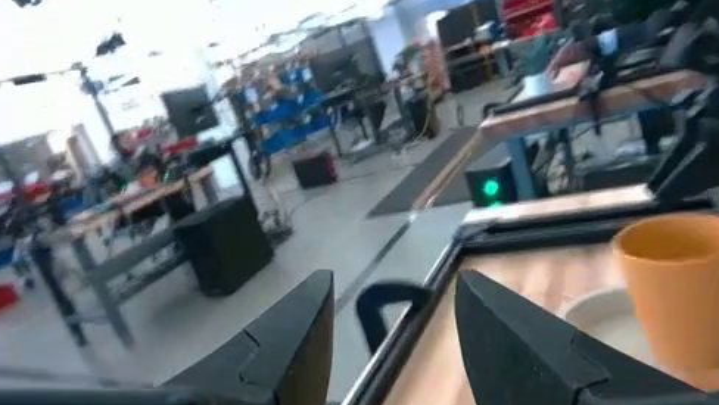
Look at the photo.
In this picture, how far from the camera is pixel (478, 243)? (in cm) 66.7 cm.
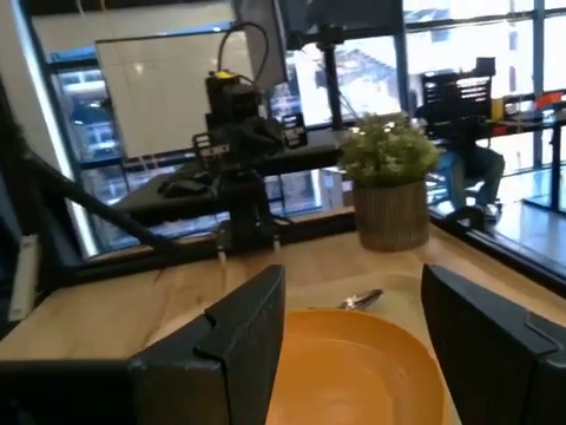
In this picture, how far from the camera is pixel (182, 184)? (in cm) 107.8 cm.
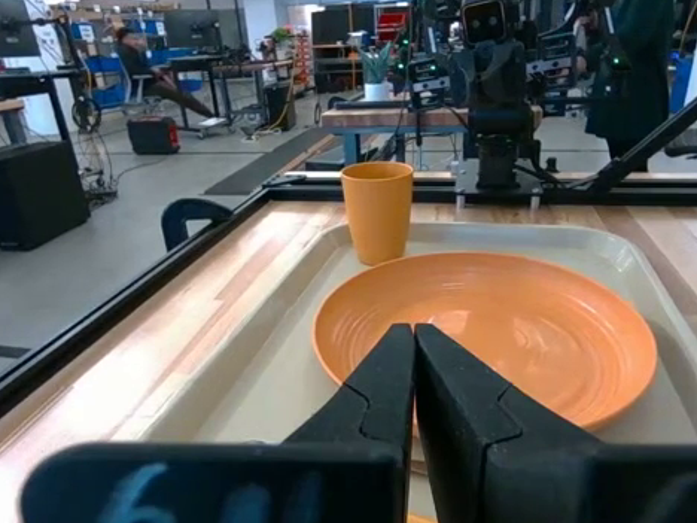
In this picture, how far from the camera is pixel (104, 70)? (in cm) 497.8 cm.
